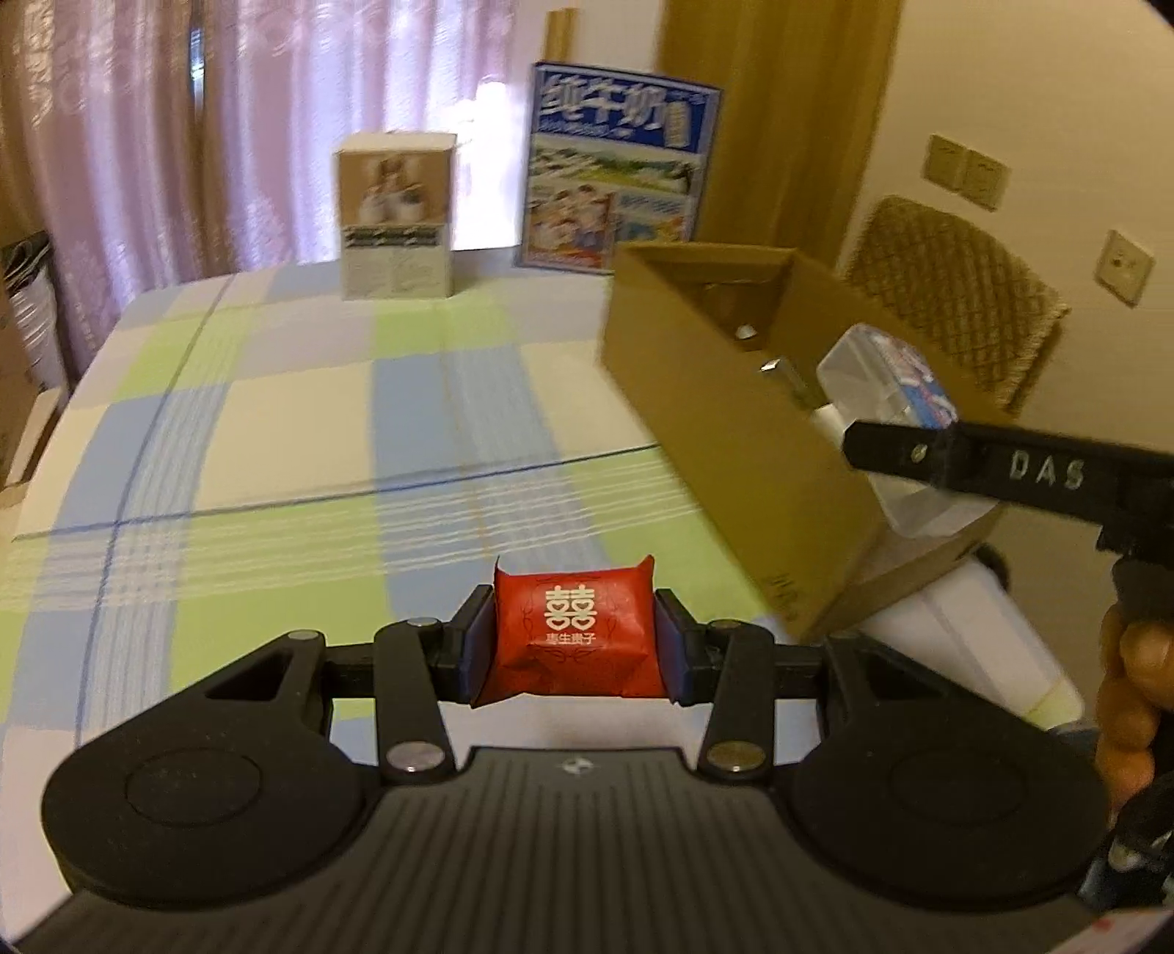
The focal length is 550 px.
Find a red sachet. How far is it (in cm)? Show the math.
Position in the image: (572, 634)
Endpoints: (565, 573), (571, 695)
Size in the image = √((571 - 565)² + (695 - 573)²) = 122 px
Actual size ≈ 3.1 cm
Distance from the camera = focal length × actual size / size in the image = 550 × 3.1 / 122 = 14.0 cm
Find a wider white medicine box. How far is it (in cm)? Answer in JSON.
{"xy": [393, 177], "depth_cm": 48.9}
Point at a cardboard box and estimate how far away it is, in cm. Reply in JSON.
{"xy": [800, 521], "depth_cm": 28.8}
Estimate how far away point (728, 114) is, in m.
0.698
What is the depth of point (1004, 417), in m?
0.320
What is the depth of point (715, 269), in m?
0.487
